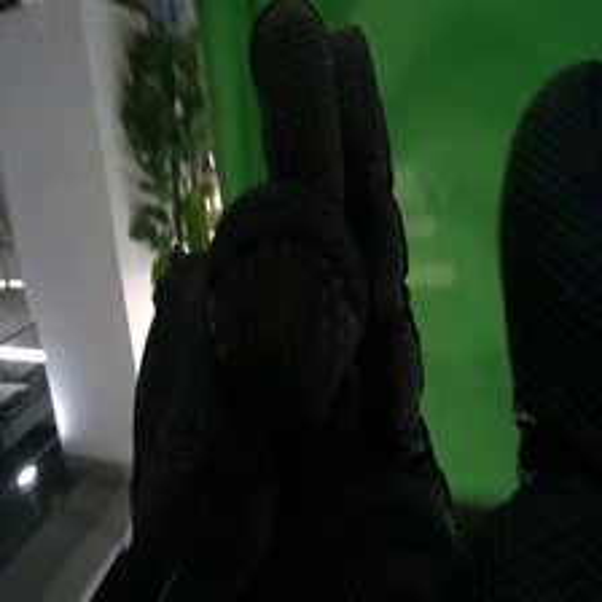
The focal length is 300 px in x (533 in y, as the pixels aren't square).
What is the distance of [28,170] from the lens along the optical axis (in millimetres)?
2600

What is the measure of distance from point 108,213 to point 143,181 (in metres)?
0.318

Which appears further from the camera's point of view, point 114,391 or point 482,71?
point 114,391

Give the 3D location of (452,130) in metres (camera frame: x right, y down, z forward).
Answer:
(0.531, -0.338, 1.076)

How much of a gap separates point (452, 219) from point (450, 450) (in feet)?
1.911

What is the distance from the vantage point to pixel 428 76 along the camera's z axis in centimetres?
106.0

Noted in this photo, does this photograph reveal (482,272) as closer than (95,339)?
Yes

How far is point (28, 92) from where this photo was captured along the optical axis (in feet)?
8.131

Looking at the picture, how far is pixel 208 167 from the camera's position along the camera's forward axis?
284.3 cm

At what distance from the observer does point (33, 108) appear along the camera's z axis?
2493mm

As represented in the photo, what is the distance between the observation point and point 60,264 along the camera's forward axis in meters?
2.699

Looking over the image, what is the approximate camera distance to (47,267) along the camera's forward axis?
272.9cm

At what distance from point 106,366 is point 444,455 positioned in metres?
2.854

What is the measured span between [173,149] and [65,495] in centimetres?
208.7

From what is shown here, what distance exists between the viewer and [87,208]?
100.77 inches

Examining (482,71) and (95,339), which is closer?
(482,71)

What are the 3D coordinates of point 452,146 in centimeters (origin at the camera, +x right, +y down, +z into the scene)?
(53.5, -30.8, 108.6)

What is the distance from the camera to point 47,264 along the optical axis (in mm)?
2725

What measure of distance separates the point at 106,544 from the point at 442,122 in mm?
2935

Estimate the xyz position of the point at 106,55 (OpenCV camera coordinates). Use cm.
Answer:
(-158.1, -109.7, 240.4)

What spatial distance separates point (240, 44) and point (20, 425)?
351.1 centimetres
